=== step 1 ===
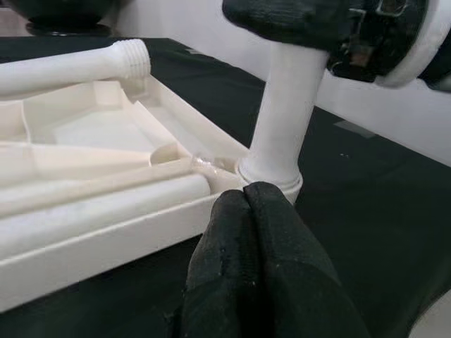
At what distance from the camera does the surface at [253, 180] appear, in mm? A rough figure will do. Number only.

214

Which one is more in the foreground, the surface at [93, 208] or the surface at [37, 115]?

surface at [93, 208]

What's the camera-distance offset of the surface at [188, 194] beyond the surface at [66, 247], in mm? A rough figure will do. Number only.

58

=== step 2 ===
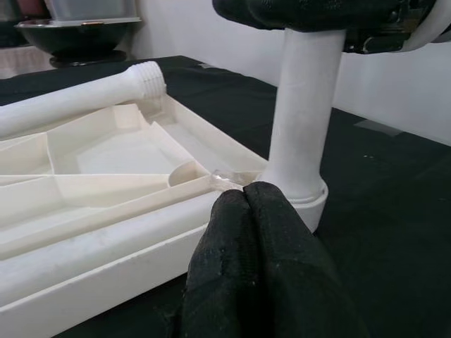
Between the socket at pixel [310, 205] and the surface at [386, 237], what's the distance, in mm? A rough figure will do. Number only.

87

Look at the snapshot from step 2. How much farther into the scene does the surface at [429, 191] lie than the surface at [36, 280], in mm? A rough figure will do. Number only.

143

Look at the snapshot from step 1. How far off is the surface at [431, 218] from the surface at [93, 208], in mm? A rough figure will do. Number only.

308

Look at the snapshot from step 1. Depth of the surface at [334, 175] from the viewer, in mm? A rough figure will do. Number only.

335

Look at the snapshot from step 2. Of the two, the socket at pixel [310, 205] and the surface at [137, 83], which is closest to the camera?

socket at pixel [310, 205]

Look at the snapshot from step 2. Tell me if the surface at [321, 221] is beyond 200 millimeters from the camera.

yep

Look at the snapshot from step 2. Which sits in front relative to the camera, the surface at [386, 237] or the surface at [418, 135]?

surface at [386, 237]

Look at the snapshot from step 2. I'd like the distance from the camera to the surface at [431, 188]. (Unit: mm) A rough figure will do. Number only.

307

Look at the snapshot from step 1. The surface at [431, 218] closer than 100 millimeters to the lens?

nope

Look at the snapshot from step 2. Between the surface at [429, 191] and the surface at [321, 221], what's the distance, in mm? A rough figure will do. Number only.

134

